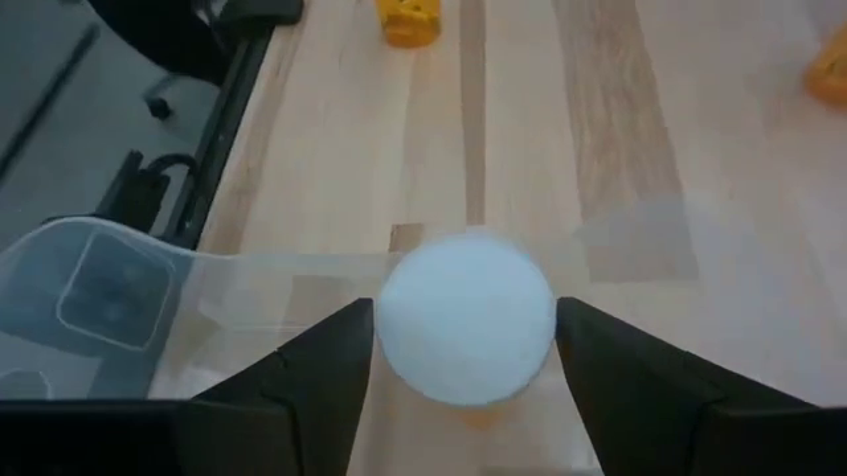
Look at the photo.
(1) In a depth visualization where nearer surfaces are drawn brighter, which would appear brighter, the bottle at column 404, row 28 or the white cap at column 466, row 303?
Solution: The white cap.
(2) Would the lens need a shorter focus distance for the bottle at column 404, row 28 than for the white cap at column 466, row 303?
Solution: No.
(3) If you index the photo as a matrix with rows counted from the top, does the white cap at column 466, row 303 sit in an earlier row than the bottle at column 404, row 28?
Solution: No.
